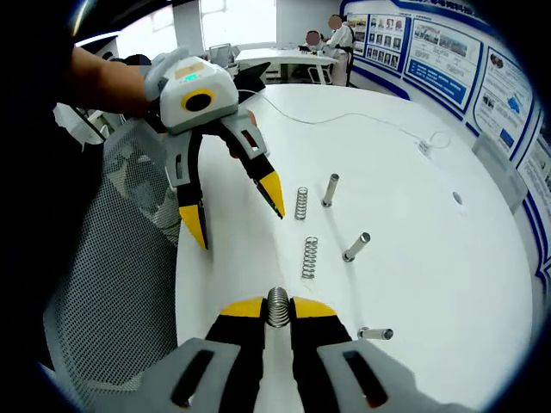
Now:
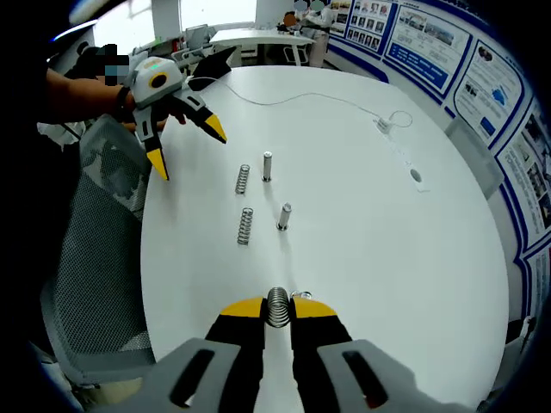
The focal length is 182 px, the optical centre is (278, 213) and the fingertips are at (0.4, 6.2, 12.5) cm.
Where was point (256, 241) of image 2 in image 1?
[321, 275]
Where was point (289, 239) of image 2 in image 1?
[356, 271]
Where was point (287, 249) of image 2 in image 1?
[353, 282]
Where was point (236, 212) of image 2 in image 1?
[297, 241]
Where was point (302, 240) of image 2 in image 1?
[369, 272]
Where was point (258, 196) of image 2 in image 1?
[320, 223]
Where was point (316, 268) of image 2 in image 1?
[382, 301]
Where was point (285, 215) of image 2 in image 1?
[359, 245]
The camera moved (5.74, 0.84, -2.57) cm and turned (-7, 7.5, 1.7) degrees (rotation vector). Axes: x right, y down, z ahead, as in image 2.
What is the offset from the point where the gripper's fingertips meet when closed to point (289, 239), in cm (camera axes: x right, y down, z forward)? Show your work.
Same point in image 1: (356, 271)
Lens distortion: too large to triangulate
Estimated depth ~ 25.6 cm
Right of the camera = (x - centre x) * depth / focal length = (289 - 278) * 25.6 / 182 = 1.5 cm
Down from the camera = (y - centre y) * depth / focal length = (239 - 213) * 25.6 / 182 = 3.7 cm
Offset = (right, down, depth) - fingertips = (1.5, 3.7, 25.6) - (0.4, 6.2, 12.5) = (1.1, -2.5, 13.1) cm
Is that point where the fingertips would close? no
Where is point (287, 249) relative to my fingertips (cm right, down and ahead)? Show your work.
Same point in image 1: (353, 282)
Lens distortion: too large to triangulate
Estimated depth ~ 25.0 cm
Right of the camera = (x - centre x) * depth / focal length = (287 - 278) * 25.0 / 182 = 1.2 cm
Down from the camera = (y - centre y) * depth / focal length = (249 - 213) * 25.0 / 182 = 4.9 cm
Offset = (right, down, depth) - fingertips = (1.2, 4.9, 25.0) - (0.4, 6.2, 12.5) = (0.8, -1.3, 12.5) cm
Is that point where the fingertips would close? no
